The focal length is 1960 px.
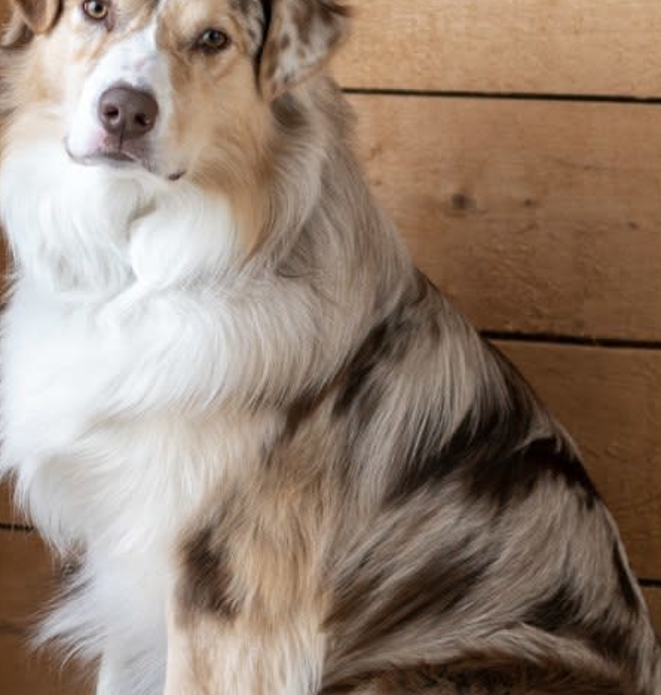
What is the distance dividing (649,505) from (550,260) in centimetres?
37

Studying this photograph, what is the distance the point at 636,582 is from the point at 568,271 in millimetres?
445

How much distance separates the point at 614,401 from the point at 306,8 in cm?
78

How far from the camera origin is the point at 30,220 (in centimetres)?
237

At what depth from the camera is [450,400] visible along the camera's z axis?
2415 mm

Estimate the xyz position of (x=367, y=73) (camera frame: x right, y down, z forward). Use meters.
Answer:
(0.05, -0.39, 2.78)

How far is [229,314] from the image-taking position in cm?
230

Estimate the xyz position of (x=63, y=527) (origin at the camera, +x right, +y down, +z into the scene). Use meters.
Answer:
(-0.34, 0.23, 2.48)

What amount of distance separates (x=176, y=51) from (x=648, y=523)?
1009 mm

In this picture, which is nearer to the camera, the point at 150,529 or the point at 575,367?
the point at 150,529

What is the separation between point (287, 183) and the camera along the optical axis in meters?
2.33

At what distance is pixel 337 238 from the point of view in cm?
236

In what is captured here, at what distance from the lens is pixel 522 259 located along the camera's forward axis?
109 inches

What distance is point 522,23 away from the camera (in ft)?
8.87

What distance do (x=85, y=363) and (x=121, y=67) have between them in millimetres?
363

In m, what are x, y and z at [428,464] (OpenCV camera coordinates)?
(0.12, 0.14, 2.41)

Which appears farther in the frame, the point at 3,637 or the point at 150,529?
the point at 3,637

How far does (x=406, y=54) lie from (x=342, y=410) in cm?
63

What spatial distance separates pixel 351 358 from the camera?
237 centimetres

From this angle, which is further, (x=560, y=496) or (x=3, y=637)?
(x=3, y=637)

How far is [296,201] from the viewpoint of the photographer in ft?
7.64
